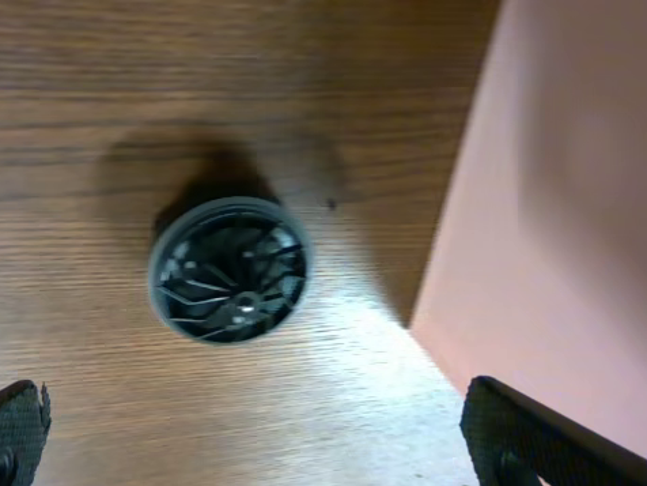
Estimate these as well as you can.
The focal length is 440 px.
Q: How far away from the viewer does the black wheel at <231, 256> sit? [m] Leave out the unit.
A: 0.136
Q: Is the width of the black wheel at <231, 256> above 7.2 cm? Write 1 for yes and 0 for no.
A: 0
